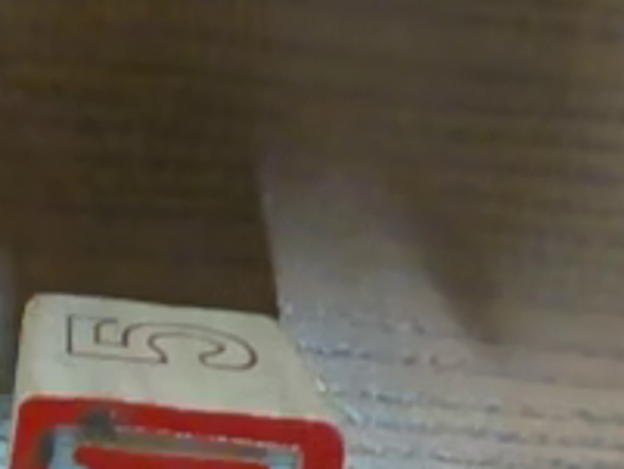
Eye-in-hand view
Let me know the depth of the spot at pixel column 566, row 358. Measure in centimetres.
13.1 cm
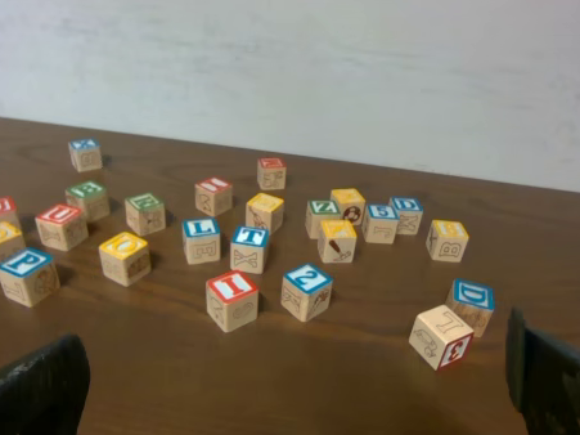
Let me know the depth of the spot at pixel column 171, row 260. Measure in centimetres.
38.8 cm
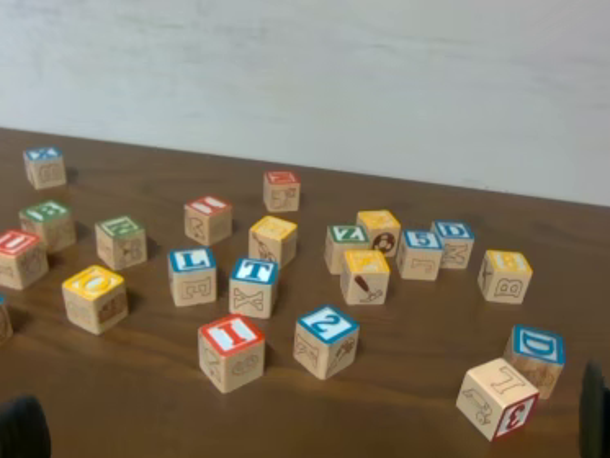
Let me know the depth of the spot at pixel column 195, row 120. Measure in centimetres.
62.3 cm
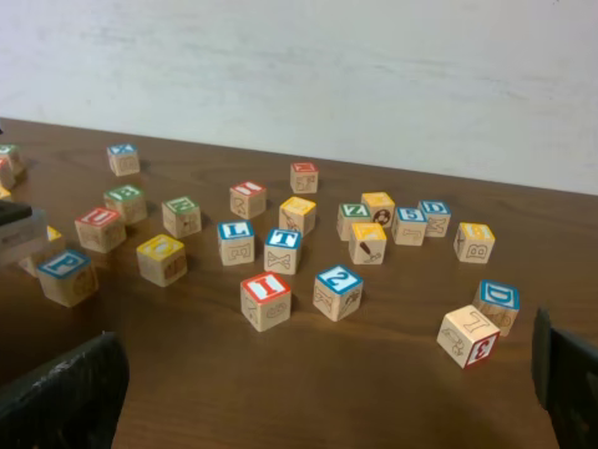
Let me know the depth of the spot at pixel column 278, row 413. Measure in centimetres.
26.4 cm
